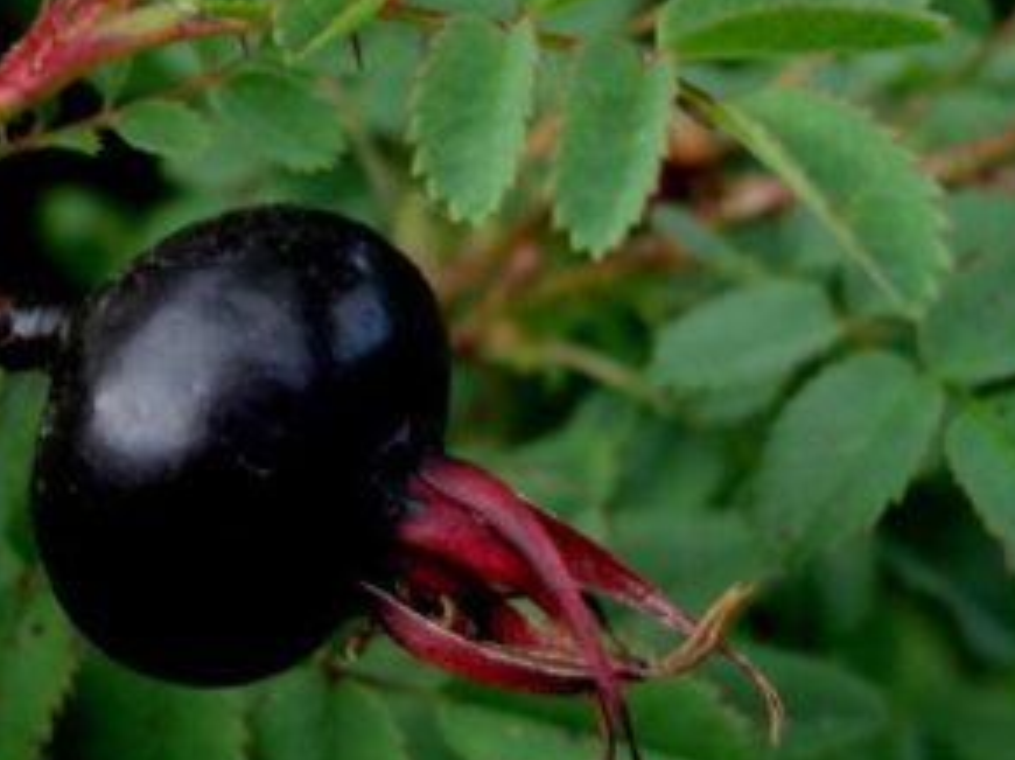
Operator: I need to know if the shiny black berry at (236, 443) is closer than 2.8 inches to the camera.
Robot: No.
Operator: I need to know if point (288, 243) is closer than 8 inches to the camera.
Robot: Yes.
Operator: I need to know if point (106, 453) is closer than 2 inches to the camera.
Robot: No.
